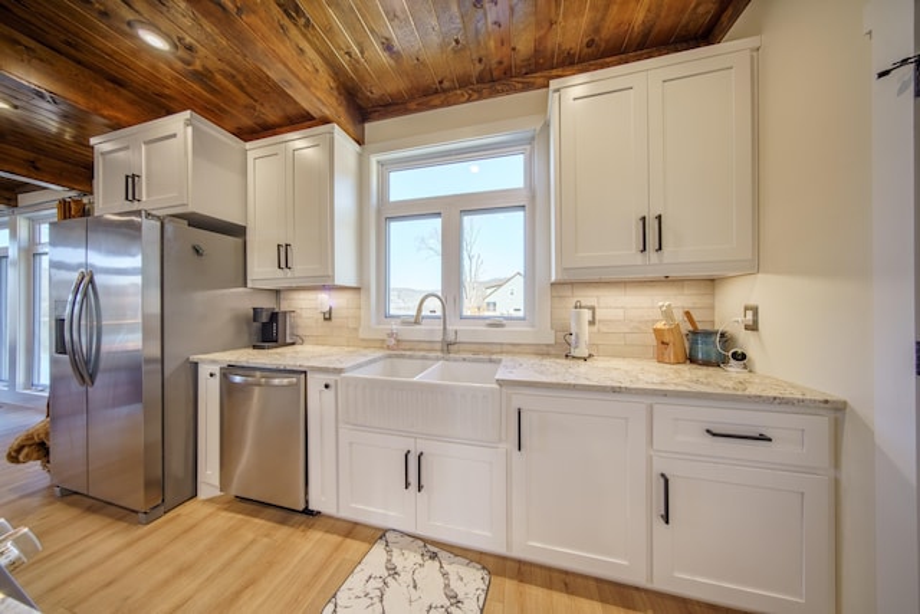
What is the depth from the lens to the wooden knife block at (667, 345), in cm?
166.6
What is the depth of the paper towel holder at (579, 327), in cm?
184.1
